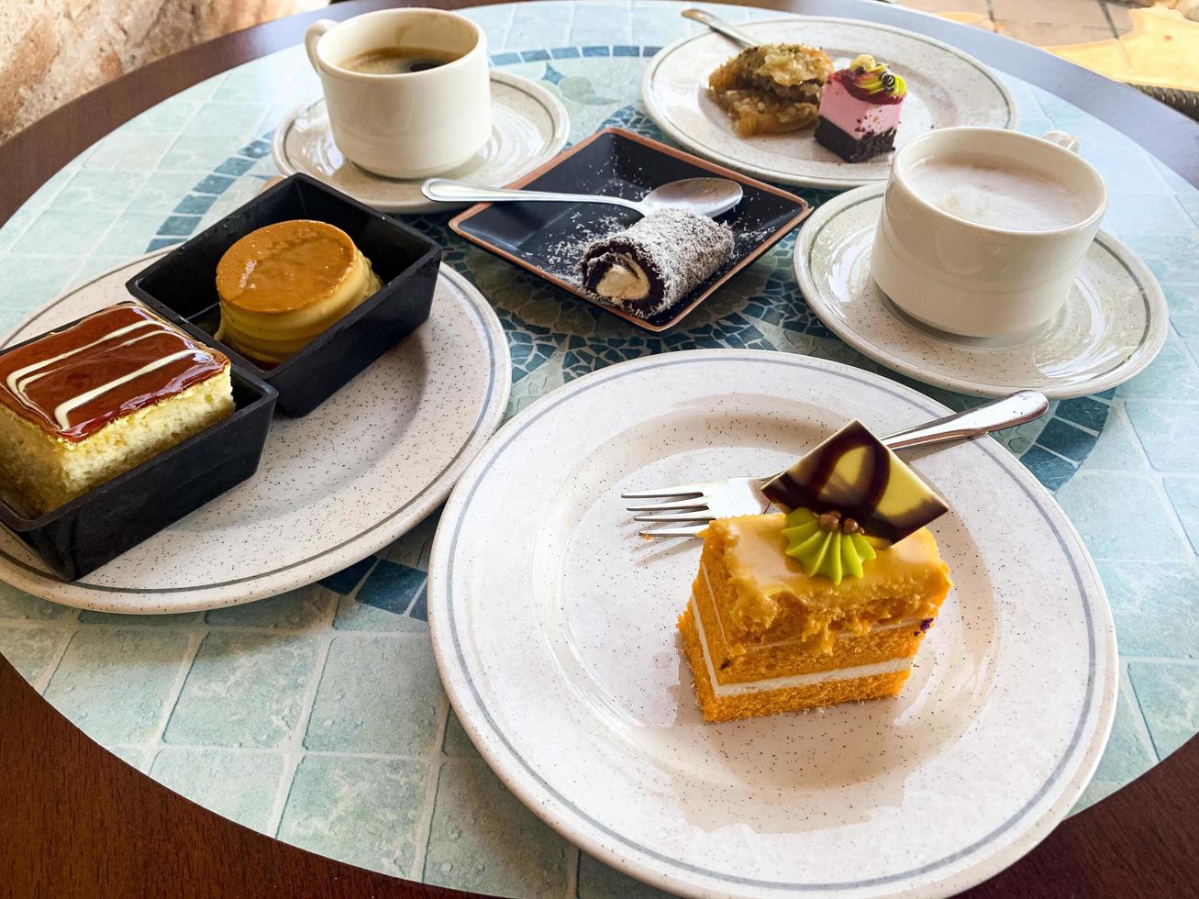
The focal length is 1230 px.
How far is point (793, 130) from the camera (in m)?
0.623
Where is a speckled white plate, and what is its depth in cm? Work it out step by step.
Location: (800, 152)
Edge pixels: (645, 105), (1008, 91)
Size in pixels = sqrt((1008 - 645)^2 + (105 - 91)^2) = 363 px
True size: about 18.8 cm
Depth = focal length * true size / size in pixels = 1230 * 18.8 / 363 = 63.7 cm
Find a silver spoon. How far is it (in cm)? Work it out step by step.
Location: (656, 199)
Edge pixels: (421, 190), (740, 196)
Size in pixels = sqrt((740 - 421)^2 + (196 - 190)^2) = 319 px
True size: about 14.4 cm
Depth = focal length * true size / size in pixels = 1230 * 14.4 / 319 = 55.5 cm
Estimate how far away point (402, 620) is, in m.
0.420
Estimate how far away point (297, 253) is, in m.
0.489
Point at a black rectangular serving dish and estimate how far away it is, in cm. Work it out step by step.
Location: (626, 179)
Edge pixels: (449, 222), (809, 211)
Size in pixels = sqrt((809 - 449)^2 + (222 - 211)^2) = 360 px
True size: about 16.2 cm
Depth = focal length * true size / size in pixels = 1230 * 16.2 / 360 = 55.4 cm
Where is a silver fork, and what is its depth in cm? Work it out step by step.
Location: (757, 503)
Edge pixels: (635, 520), (1048, 402)
Size in pixels = sqrt((1048 - 635)^2 + (520 - 402)^2) = 430 px
True size: about 15.6 cm
Depth = focal length * true size / size in pixels = 1230 * 15.6 / 430 = 44.6 cm
